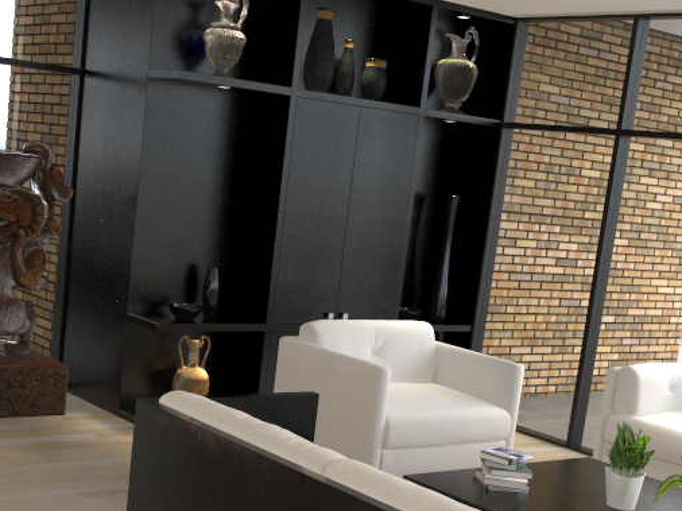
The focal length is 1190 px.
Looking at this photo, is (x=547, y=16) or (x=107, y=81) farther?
(x=547, y=16)

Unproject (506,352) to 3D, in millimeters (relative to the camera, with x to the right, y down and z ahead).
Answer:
(1139, 675, 8253)

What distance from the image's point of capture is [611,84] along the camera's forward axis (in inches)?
303

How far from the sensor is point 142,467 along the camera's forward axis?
4.18 m

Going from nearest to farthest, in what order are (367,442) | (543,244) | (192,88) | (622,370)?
1. (367,442)
2. (622,370)
3. (192,88)
4. (543,244)

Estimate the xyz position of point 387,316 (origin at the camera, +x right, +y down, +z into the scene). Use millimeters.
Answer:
(307, 405, 7906)

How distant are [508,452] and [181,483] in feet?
5.73

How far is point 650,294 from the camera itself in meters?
7.38

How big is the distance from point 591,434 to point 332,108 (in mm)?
2648

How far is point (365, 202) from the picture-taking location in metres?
7.66

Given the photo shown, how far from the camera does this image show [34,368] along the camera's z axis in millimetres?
6819

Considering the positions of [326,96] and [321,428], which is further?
[326,96]

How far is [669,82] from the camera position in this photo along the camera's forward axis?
7.38 m

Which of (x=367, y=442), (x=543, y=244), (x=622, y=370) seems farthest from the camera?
(x=543, y=244)

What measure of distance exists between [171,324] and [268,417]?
241cm

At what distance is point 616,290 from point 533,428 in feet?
3.71

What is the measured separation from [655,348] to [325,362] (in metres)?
2.49

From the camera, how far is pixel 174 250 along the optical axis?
23.6 ft

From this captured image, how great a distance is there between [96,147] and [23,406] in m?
1.68

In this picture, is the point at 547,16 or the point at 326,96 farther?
the point at 547,16

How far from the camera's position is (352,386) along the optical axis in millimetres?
5668

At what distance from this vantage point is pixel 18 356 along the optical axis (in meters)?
7.03

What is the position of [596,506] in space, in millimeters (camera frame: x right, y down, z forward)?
(1084, 1064, 5017)
